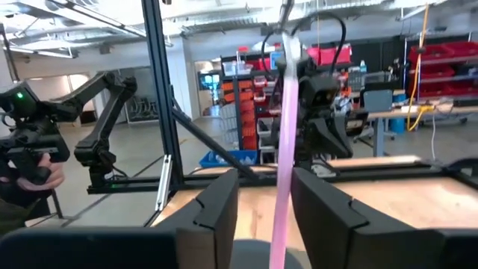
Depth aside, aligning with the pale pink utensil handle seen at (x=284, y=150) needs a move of 1.1 cm to the right and 0.7 cm up.
